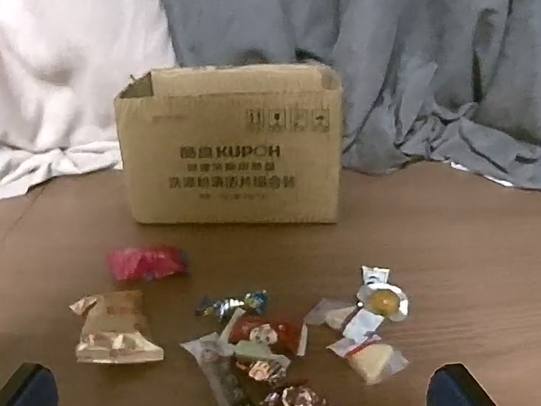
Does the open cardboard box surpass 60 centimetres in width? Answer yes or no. No.
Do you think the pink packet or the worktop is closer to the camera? The worktop.
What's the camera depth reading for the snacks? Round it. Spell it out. Thirty-four centimetres.
